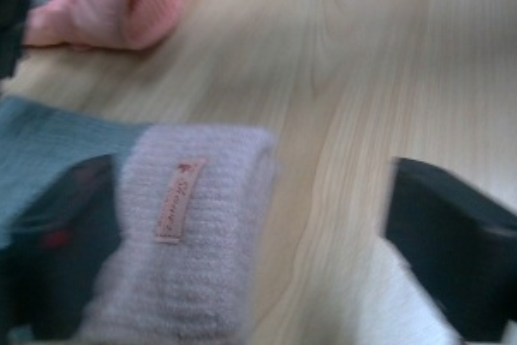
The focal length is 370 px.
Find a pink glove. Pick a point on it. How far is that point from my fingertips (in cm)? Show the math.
Where the fingertips would meet: at (249, 191), depth ≈ 11.4 cm
Pink glove: at (93, 16), depth ≈ 20.9 cm
Forward = object depth - fingertip depth = 20.9 - 11.4 = 9.5 cm
Right of the fingertips ≈ -8.0 cm
Down from the fingertips ≈ -9.2 cm
Straight-line distance = sqrt(forward^2 + right^2 + down^2) = sqrt(9.5^2 + (-8.0)^2 + (-9.2)^2) = 15.5 cm
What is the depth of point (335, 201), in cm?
15.1
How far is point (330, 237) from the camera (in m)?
0.143
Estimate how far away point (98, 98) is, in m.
0.215
